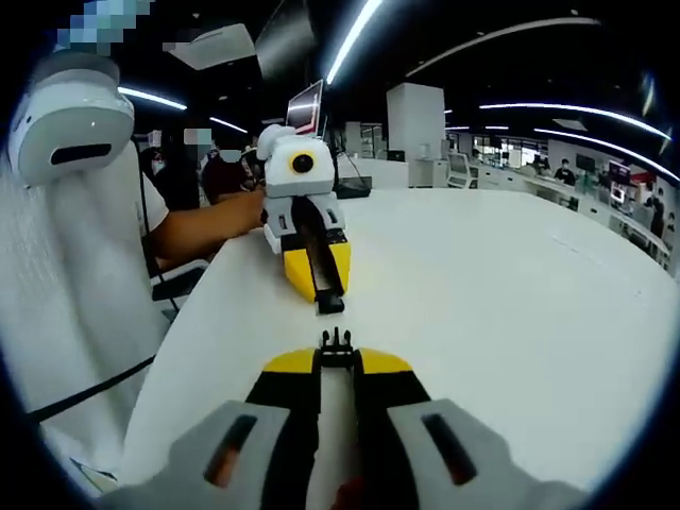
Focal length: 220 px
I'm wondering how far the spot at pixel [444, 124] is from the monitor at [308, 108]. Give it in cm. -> Roughly 450.1 centimeters.
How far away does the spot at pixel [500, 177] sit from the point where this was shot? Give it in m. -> It's 2.107 meters away.
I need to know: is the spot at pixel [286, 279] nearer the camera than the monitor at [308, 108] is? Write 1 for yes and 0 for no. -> 1
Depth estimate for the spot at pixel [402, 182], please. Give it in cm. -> It's roughly 210.3 centimeters from the lens.
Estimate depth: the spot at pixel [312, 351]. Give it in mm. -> It's 113 millimeters away.
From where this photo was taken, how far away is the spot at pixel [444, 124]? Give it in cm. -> Somewhere near 387.0 centimeters.
